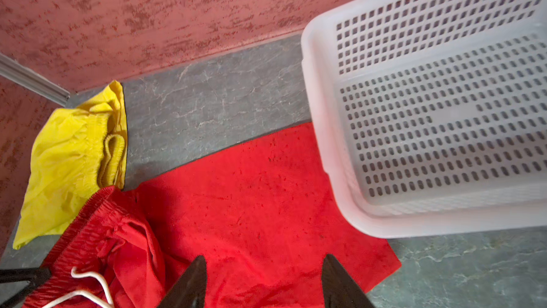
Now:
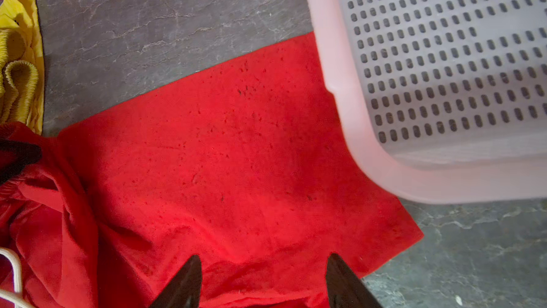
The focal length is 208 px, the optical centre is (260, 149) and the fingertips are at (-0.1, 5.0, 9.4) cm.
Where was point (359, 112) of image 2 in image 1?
[341, 184]
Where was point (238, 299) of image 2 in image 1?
out of view
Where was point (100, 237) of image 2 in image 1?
[166, 265]
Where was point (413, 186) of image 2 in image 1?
[387, 229]
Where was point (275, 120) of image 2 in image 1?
[295, 180]
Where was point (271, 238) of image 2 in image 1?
[294, 266]
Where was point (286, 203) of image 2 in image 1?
[305, 240]
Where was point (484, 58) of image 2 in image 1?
[439, 137]
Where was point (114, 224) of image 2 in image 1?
[178, 255]
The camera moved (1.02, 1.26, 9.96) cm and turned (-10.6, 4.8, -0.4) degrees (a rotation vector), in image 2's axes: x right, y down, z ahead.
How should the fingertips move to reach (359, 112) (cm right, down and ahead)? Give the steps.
Same point in image 1: (341, 184)
Lens distortion: small
Corrected for the turn = (341, 184) rotated by (10.6, -4.8, 0.4) degrees = (320, 145)
Disparity in x = 320 - 359 = -39 px
Pixels from centre = 320 - 260 = 60 px
Depth = (focal length * move right - pixels from centre * move ahead) / disparity = (208 * 1.02 - 60 * 9.96) / (-39) = (212.16 - 597.6) / (-39) = -385.44 / (-39) = 9.9 cm
Right of the camera ~ 4.7 cm
Down from the camera ~ -1.6 cm
From the fingertips = (right, down, depth) - fingertips = (4.7, -1.6, 9.9) - (-0.1, 5.0, 9.4) = (4.8, -6.6, 0.5) cm
Between the fingers? no
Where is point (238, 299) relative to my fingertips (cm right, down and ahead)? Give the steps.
Same point in image 1: out of view, so can't triangulate
Estimated depth ~ 18.5 cm
Right of the camera ~ -1.9 cm
Down from the camera ~ 12.6 cm
From the fingertips = (right, down, depth) - fingertips = (-1.9, 12.6, 18.5) - (-0.1, 5.0, 9.4) = (-1.8, 7.6, 9.1) cm
Between the fingers? no
